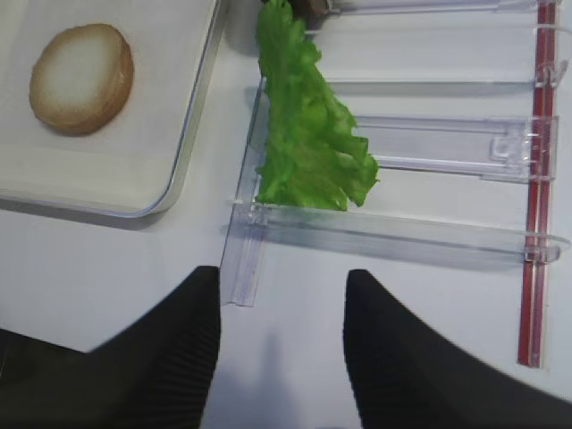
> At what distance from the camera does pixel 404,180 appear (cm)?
27.1 cm, roughly.
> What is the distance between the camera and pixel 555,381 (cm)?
Close to 22.0 cm.
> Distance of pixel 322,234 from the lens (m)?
Close to 0.277 m.
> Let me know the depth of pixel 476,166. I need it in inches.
Looks like 10.3 in.
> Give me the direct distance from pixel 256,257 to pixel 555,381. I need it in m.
Roughly 0.176 m in a straight line.
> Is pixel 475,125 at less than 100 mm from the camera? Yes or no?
No
